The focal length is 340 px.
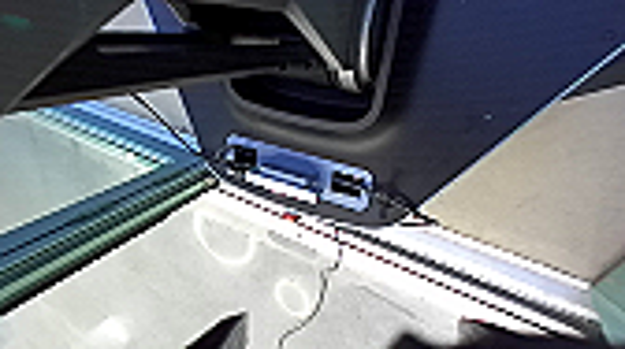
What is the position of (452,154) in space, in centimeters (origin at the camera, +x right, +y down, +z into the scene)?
(15.8, -2.3, 37.9)

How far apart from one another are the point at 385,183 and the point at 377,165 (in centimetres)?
2.6

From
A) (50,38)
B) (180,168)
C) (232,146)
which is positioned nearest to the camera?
(50,38)

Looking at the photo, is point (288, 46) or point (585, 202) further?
point (585, 202)

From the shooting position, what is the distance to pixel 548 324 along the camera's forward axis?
2.080 ft

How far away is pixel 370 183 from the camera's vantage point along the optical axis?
1.420 feet

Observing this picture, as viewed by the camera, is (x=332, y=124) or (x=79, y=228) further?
(x=79, y=228)

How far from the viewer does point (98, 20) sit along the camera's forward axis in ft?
0.41

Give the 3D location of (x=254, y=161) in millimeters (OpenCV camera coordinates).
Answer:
(-85, -20, 507)

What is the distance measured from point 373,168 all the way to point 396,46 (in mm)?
149

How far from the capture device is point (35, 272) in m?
0.65

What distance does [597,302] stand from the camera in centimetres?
59.7

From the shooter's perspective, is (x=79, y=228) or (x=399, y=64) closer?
(x=399, y=64)

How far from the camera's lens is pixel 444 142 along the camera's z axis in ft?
1.24

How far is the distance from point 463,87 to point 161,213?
746 mm

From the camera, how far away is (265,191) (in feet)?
1.74

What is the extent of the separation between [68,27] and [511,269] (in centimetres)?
76.0

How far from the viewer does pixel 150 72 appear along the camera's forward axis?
16.5 cm

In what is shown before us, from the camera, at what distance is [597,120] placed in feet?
1.71

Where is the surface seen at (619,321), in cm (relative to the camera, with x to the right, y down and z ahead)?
(51.4, 24.6, 55.9)

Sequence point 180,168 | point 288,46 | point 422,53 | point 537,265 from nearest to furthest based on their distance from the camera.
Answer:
point 288,46, point 422,53, point 537,265, point 180,168

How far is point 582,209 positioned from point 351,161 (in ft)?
1.43

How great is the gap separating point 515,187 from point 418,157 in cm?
31.6
